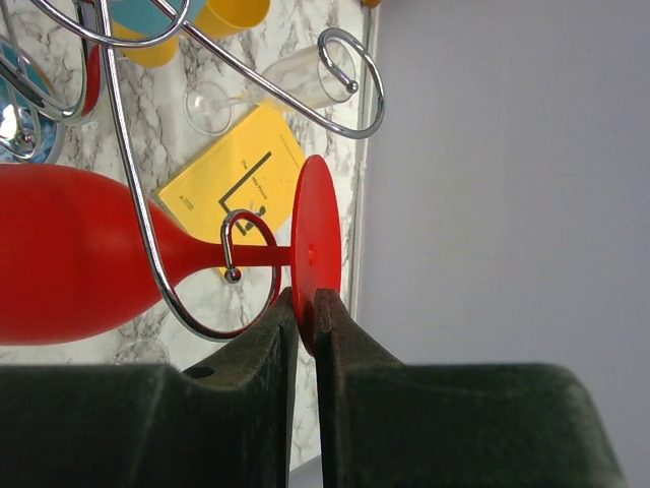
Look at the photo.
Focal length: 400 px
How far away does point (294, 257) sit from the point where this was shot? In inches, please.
~5.1 inches
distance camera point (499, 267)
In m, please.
~0.596 metres
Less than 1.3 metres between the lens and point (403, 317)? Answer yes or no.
yes
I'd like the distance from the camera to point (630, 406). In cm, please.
~49.0 centimetres
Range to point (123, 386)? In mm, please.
~33 millimetres
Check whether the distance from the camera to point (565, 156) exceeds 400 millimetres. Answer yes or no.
yes
